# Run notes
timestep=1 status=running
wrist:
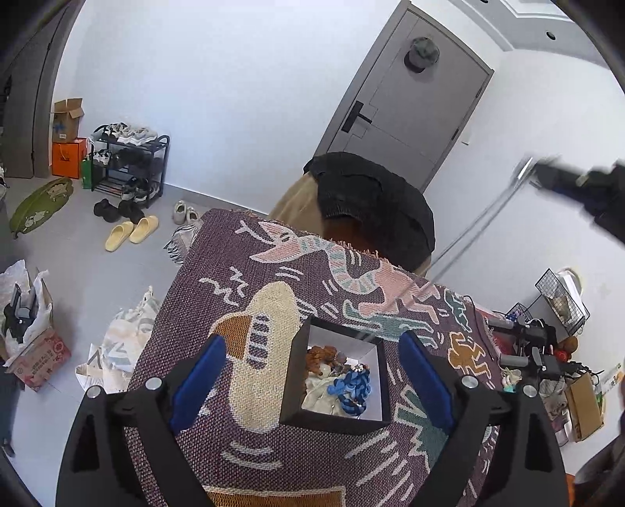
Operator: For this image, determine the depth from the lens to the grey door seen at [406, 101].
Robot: roughly 49.1 in
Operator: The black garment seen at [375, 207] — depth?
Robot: roughly 26.0 in
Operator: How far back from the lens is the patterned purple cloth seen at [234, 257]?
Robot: roughly 14.5 in
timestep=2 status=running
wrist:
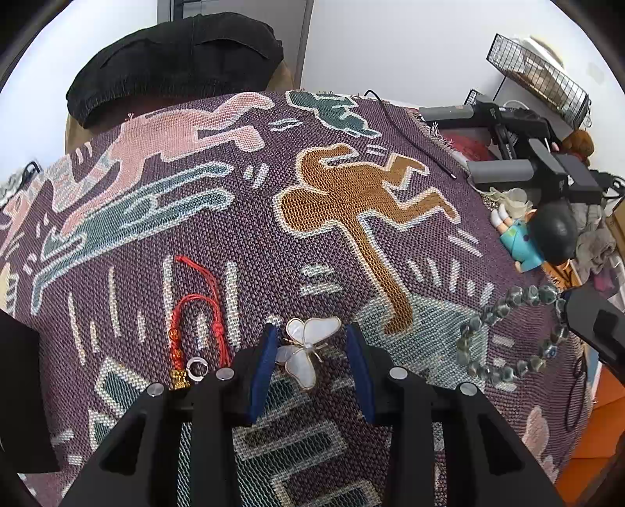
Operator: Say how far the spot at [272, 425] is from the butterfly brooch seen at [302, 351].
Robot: roughly 1.8 in
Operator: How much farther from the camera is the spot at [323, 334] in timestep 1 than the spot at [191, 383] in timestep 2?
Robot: 6.8 in
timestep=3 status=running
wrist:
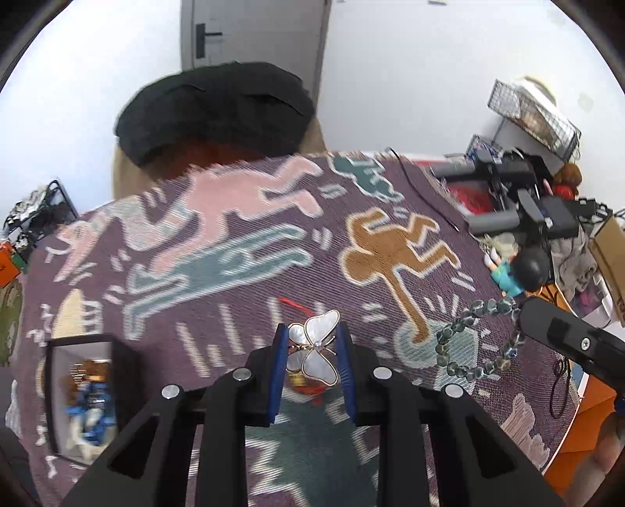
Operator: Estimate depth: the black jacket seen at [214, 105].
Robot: roughly 15.9 in
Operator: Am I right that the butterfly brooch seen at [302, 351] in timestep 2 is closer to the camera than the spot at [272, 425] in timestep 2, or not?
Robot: no
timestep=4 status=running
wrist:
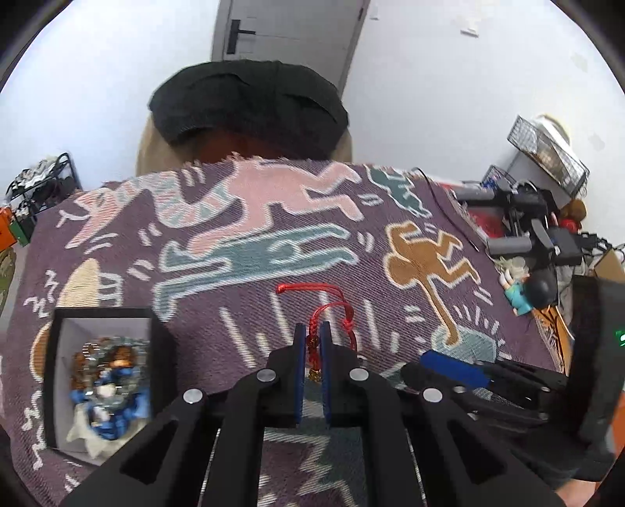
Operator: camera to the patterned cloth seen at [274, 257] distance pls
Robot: roughly 10.0 in
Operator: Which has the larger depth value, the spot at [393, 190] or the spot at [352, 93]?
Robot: the spot at [352, 93]
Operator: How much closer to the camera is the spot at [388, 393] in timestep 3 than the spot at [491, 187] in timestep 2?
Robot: 6.2 in
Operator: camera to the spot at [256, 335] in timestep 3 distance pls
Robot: roughly 8.3 in
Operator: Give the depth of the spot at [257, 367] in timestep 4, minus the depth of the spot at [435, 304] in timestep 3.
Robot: -2.8 in
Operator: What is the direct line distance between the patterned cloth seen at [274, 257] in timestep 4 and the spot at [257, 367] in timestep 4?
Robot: roughly 4.6 in
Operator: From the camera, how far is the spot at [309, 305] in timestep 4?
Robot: roughly 8.9 in
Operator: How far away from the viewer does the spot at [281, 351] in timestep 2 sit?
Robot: roughly 4.9 in
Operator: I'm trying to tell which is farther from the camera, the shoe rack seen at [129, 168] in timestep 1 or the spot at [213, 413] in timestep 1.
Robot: the shoe rack seen at [129, 168] in timestep 1
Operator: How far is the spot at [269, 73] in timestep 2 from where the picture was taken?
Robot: roughly 14.0 in
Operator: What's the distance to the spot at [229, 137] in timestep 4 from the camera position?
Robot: roughly 16.7 in
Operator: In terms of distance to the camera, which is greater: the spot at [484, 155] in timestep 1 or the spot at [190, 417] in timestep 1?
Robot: the spot at [484, 155] in timestep 1
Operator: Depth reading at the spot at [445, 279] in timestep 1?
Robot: roughly 51.0 in
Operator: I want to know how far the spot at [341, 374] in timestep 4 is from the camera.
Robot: roughly 3.1 in
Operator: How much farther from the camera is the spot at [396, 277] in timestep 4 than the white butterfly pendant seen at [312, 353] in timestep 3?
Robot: 5.6 in
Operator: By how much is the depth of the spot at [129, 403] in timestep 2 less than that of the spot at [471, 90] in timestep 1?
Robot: 40.0 in
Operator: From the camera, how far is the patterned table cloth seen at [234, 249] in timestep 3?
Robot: roughly 10.5 in
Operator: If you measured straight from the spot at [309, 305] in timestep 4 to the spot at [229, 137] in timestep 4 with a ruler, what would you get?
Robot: roughly 15.8 in
